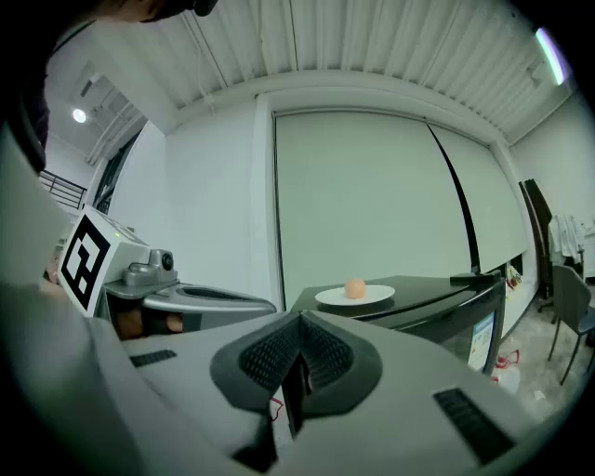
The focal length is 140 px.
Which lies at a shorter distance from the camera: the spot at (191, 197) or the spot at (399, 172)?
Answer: the spot at (191, 197)
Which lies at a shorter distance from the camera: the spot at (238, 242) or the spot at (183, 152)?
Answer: the spot at (238, 242)
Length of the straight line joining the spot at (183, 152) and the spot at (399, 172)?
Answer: approx. 1860 mm
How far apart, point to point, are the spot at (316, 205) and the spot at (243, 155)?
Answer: approx. 614 mm
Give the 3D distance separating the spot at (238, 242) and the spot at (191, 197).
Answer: approx. 529 mm
